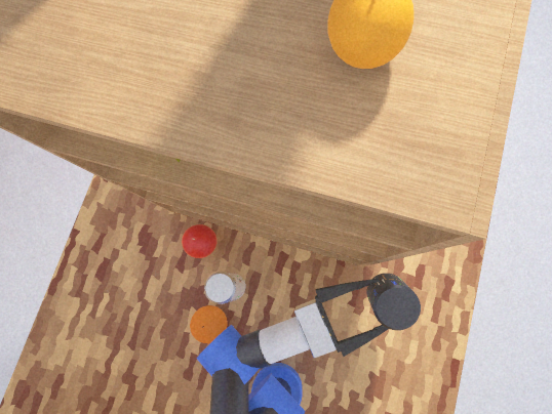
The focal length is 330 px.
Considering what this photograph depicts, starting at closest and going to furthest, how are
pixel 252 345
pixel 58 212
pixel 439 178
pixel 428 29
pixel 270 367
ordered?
pixel 439 178, pixel 428 29, pixel 252 345, pixel 270 367, pixel 58 212

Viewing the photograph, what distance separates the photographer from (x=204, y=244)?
76.5cm

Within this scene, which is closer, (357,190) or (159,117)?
(357,190)

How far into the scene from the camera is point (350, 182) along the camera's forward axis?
0.259 metres

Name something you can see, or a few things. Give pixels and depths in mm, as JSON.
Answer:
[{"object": "can", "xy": [224, 287], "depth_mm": 687}]

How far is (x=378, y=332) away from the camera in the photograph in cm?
56.8

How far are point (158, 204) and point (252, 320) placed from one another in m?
0.350

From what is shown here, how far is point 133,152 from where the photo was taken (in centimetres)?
43.4

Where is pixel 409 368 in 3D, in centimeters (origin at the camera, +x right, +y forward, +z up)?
(30.4, 72.9, -36.7)

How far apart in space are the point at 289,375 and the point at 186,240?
0.380 metres

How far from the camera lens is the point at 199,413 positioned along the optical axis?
75.1 centimetres

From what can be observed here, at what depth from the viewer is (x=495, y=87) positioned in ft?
0.868

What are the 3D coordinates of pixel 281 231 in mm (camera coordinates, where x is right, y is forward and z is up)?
(12, 673, -49)

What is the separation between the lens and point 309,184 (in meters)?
0.261

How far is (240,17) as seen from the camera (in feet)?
0.985

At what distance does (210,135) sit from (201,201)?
292 millimetres

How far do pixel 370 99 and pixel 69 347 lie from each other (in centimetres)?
89.6

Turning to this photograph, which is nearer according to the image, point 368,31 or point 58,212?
point 368,31
